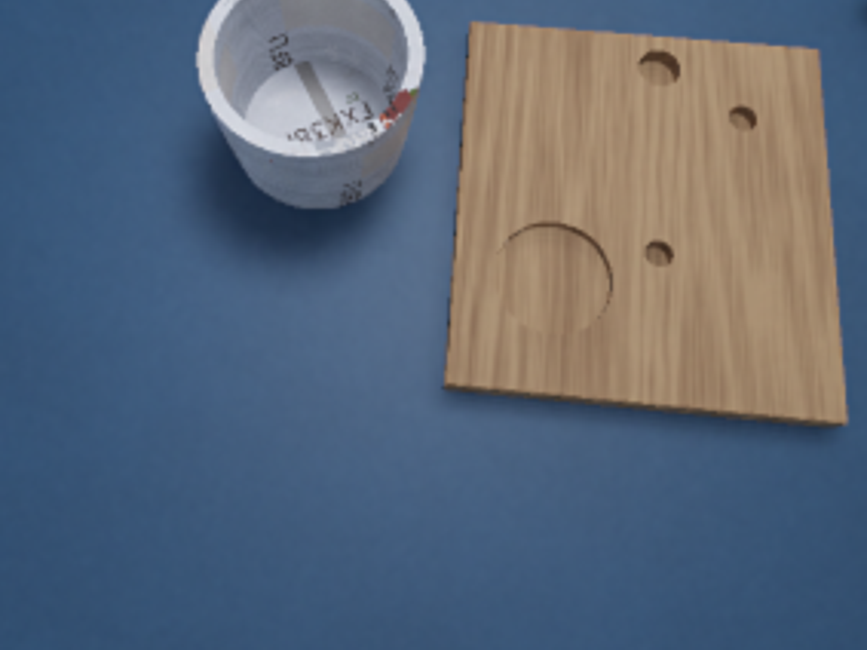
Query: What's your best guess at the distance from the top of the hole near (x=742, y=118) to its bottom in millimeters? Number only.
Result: 6
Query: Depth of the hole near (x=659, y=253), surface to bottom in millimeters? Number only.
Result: 6
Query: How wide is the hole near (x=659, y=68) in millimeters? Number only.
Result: 14
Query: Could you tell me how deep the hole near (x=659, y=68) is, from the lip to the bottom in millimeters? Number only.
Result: 7
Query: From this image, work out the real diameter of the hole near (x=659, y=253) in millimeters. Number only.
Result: 9
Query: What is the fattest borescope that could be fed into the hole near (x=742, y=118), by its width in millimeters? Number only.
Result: 9
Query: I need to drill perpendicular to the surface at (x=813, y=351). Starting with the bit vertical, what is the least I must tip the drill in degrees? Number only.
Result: 0
